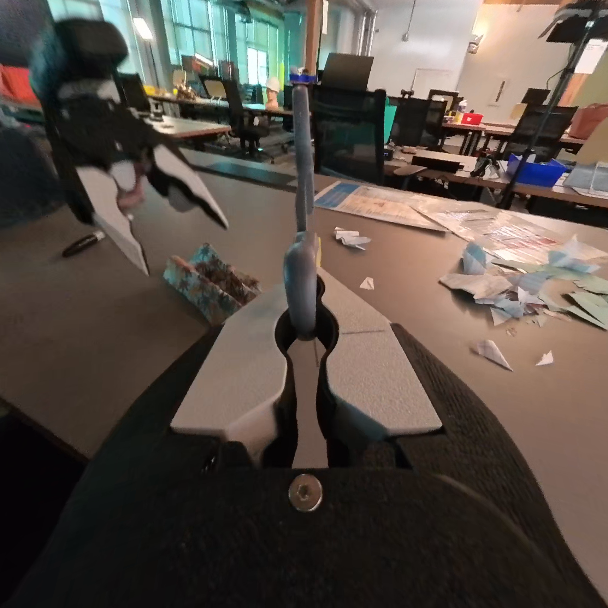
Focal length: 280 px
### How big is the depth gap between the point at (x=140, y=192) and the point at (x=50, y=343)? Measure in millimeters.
approximately 46 mm

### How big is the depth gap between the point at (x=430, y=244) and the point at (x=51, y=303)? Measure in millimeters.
approximately 171 mm

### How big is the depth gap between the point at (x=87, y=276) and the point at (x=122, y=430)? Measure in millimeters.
approximately 274 mm

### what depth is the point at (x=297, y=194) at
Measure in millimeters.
approximately 136 mm

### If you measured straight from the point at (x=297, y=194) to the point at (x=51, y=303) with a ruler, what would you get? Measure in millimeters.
approximately 310 mm

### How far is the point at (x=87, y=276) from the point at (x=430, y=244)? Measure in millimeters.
approximately 491 mm

